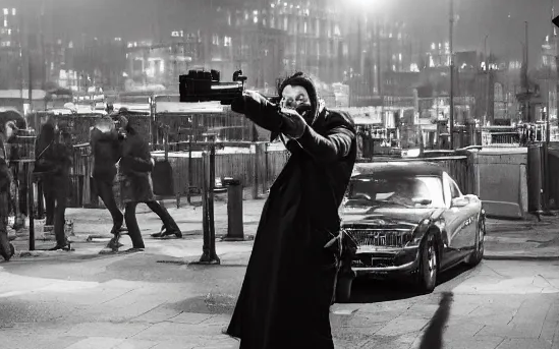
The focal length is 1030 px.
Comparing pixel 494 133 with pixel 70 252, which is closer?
pixel 70 252

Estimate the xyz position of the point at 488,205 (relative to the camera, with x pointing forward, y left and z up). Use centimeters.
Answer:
(2062, -413, -60)

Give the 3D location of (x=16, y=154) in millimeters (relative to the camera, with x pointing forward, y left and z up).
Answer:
(16187, 4153, 321)

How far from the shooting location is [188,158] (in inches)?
922

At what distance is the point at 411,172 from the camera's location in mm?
12676

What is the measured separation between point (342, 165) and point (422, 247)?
18.1ft

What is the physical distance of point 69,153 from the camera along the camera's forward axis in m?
15.2

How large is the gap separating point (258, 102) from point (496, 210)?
16311mm

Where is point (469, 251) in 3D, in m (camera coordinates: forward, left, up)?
(12.86, -2.35, -0.96)

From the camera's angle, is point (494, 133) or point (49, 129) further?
point (494, 133)

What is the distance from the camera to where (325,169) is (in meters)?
5.60

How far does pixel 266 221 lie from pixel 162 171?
1803 centimetres

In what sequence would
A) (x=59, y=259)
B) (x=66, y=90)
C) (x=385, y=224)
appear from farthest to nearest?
(x=66, y=90)
(x=59, y=259)
(x=385, y=224)

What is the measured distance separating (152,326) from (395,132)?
4036 centimetres

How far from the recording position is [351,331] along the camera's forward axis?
889 centimetres

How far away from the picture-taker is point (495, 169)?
67.7ft

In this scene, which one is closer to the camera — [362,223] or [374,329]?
[374,329]

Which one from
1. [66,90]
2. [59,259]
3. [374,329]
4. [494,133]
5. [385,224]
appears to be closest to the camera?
[374,329]

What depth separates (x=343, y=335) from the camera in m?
8.69

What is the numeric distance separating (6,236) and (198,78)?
8.92m

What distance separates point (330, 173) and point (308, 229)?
1.08 feet

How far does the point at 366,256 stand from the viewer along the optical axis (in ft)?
36.2

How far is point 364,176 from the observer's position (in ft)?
42.2
